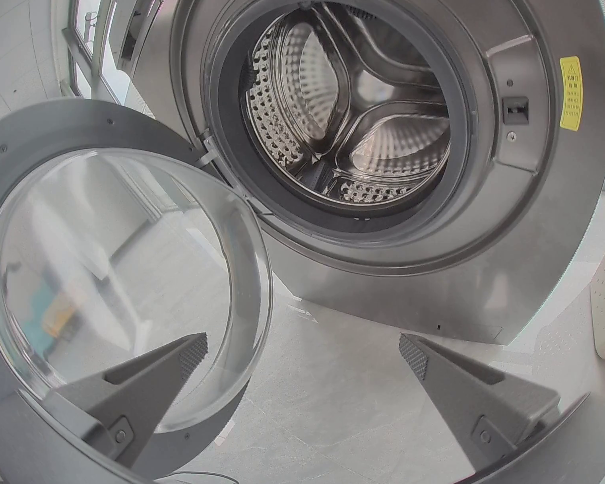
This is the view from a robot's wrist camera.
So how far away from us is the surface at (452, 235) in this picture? around 19.8 cm
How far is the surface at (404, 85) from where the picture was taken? around 30.7 cm
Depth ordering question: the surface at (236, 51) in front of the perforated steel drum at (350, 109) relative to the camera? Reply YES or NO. YES
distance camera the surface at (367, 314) around 45.3 cm
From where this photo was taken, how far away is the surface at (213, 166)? around 30.3 cm
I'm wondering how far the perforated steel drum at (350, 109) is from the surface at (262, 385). around 73.0 cm
